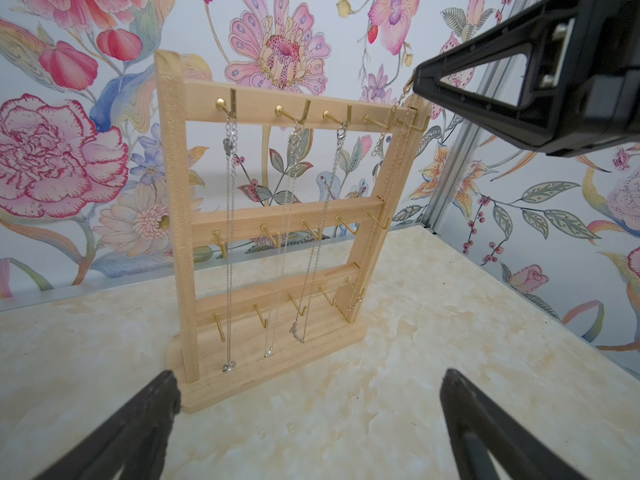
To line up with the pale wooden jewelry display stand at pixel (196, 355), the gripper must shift left.
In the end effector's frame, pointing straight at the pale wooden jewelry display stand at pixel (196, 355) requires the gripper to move down.
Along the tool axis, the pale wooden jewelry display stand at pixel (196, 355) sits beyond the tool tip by 12cm.
